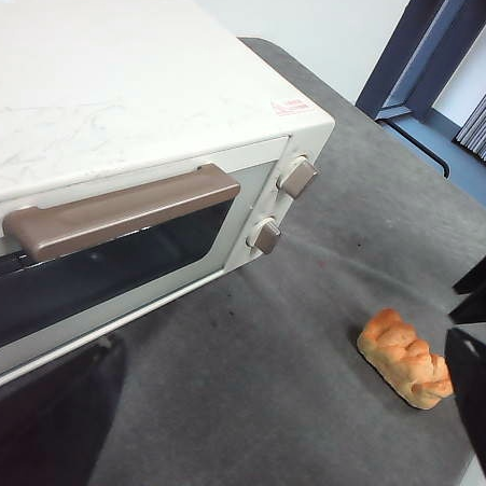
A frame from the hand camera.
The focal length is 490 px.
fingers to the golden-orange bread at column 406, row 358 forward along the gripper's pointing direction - 29.5 centimeters
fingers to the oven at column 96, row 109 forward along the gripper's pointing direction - 18.2 centimeters
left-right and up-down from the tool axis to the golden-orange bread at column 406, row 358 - right by 11.4 centimeters / down by 21.3 centimeters
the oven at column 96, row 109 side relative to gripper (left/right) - left
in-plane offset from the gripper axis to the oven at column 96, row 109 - left by 11.0 centimeters / up by 3.6 centimeters
